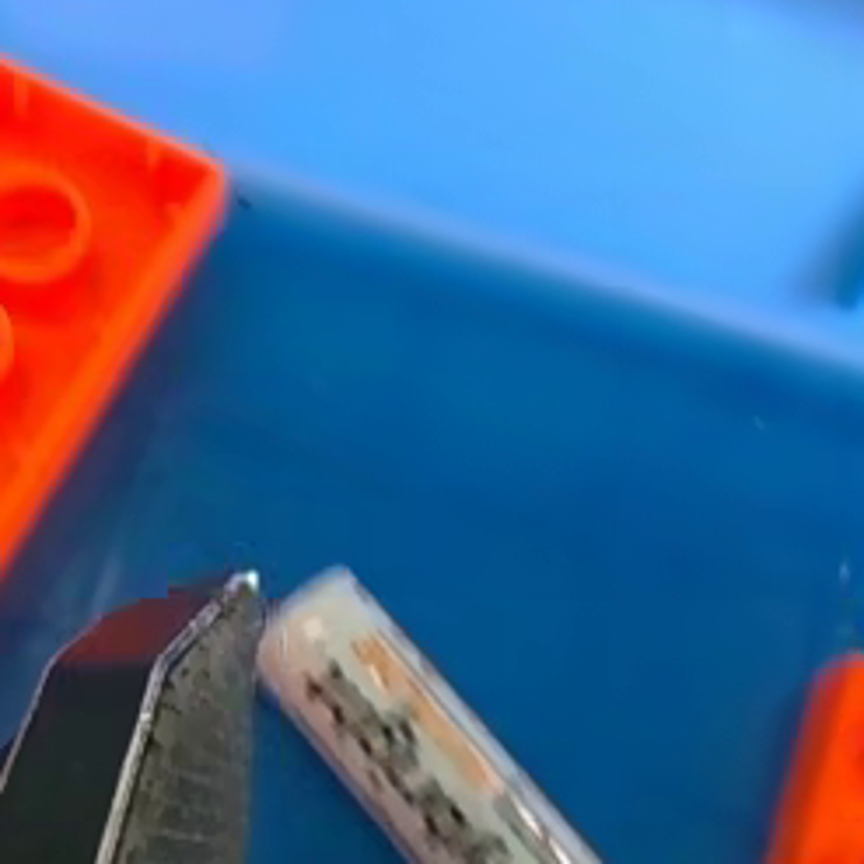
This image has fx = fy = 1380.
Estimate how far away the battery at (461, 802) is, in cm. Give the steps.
Real span ~ 1.3 cm
Edge pixels: (404, 850), (512, 761)
Span in the image = sqrt((512 - 404)**2 + (850 - 761)**2) = 140 px
Depth = focal length * real span / span in the image = 1380 * 1.3 / 140 = 12.8 cm
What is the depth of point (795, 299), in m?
0.155
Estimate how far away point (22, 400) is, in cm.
13.4
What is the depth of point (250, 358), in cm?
14.6
